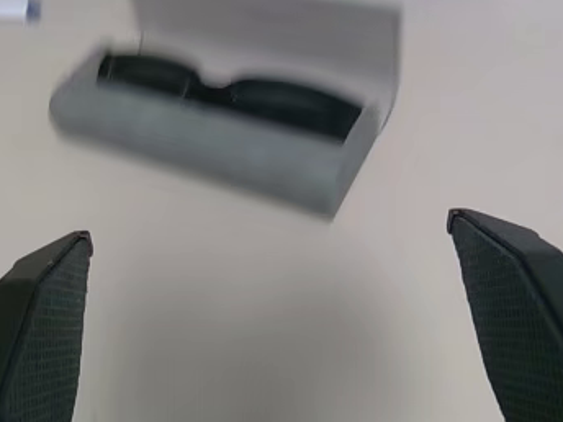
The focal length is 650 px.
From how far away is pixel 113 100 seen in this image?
1.016 feet

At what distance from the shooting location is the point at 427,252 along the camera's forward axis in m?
0.27

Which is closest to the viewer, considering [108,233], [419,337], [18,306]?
[18,306]

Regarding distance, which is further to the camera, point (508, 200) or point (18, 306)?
point (508, 200)

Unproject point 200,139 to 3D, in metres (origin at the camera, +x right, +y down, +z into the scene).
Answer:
(-0.037, -0.032, 0.289)

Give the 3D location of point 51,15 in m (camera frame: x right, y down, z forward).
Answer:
(-0.152, -0.130, 0.412)

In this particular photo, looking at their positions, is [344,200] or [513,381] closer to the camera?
[513,381]

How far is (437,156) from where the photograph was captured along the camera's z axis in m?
0.30

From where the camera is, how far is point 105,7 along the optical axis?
413 millimetres

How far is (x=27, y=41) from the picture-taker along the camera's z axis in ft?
1.30

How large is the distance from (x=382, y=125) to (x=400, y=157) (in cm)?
2.2

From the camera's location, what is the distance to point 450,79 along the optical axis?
13.26 inches

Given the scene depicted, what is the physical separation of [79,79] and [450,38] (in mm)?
200

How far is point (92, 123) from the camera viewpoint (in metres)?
0.31

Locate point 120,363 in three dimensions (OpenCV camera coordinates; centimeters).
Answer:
(-6.4, 6.1, 25.1)

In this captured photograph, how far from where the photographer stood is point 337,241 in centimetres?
27.9

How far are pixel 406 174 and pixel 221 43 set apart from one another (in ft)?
0.41

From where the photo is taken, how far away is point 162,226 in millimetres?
293

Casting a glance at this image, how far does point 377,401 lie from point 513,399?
5.26 inches

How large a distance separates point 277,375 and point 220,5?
18.9 cm

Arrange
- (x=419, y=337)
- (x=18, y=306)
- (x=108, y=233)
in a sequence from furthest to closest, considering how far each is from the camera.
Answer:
(x=108, y=233) > (x=419, y=337) > (x=18, y=306)

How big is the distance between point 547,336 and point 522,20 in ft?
1.01
